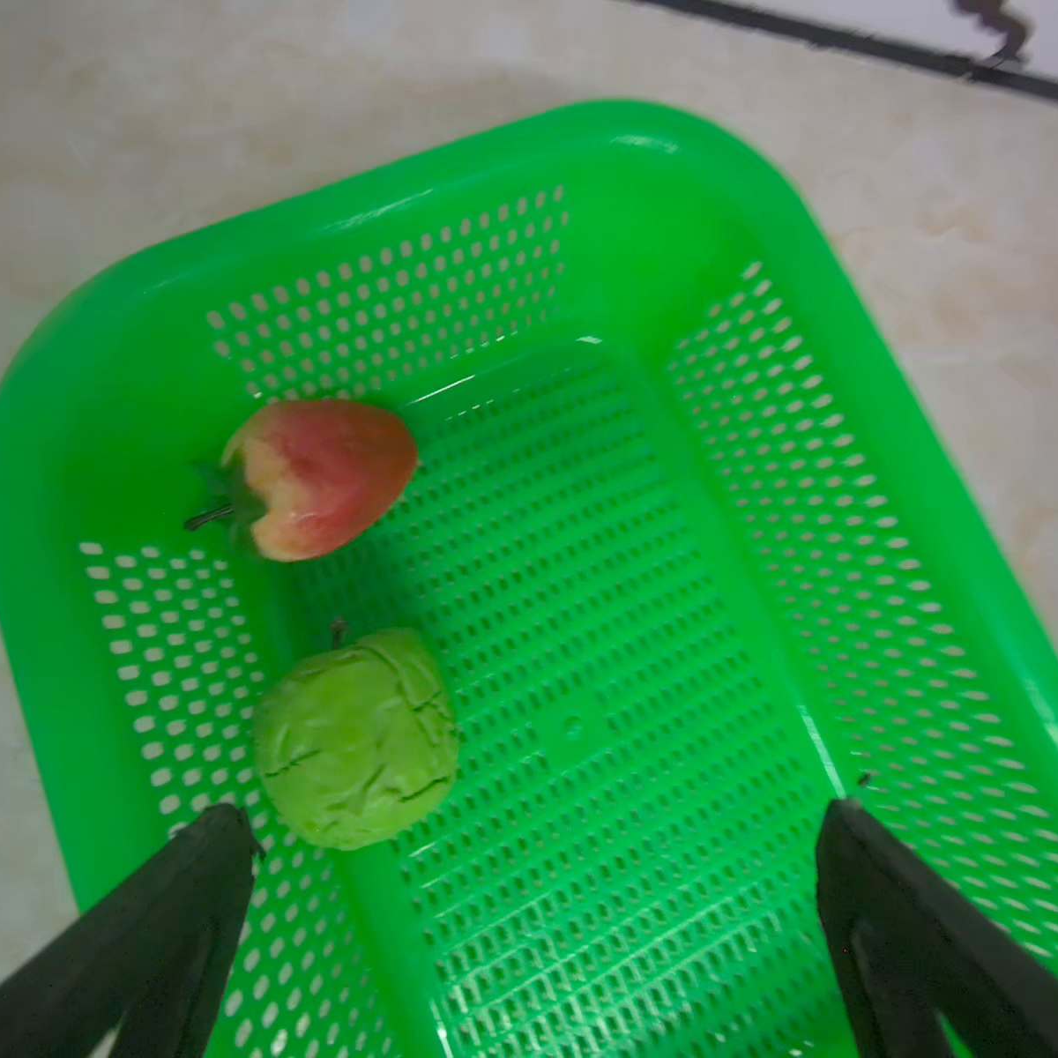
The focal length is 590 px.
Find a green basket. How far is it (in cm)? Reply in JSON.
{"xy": [690, 563], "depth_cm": 27.2}
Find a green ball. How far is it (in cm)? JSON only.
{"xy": [355, 733], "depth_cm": 18.3}
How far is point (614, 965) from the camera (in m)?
0.238
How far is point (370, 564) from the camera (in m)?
0.256
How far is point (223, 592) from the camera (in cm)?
23.1
